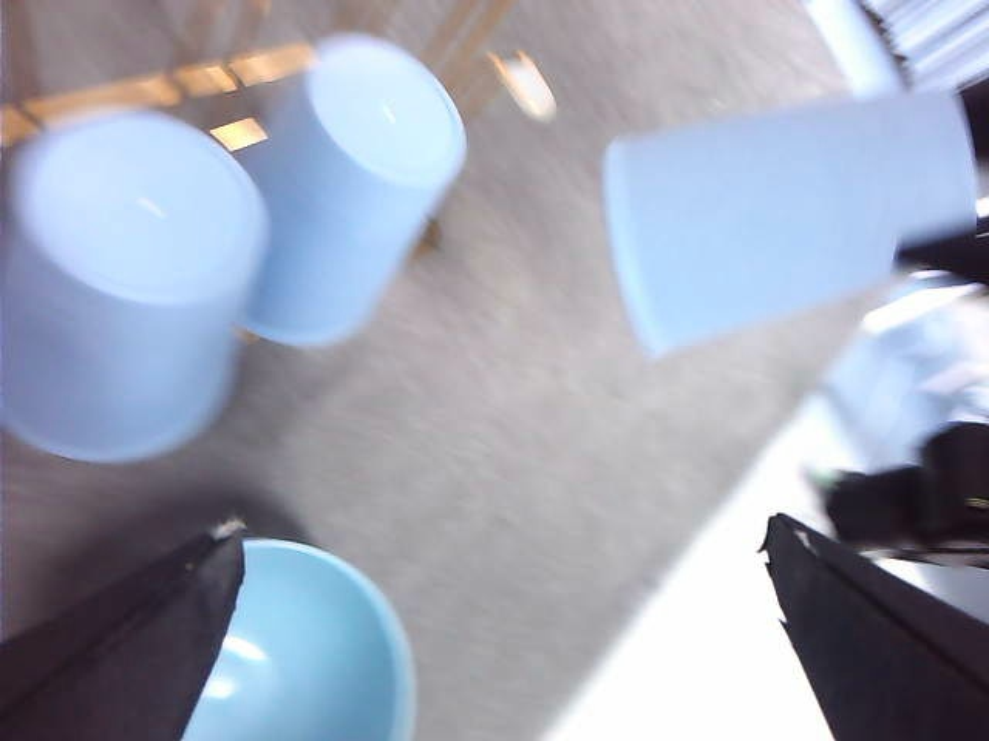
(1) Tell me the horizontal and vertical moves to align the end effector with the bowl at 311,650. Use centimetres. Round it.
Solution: left 8 and down 14
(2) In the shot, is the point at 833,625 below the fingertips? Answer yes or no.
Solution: Yes
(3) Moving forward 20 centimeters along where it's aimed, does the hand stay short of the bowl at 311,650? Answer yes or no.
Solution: No
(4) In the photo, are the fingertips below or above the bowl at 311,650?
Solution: Above
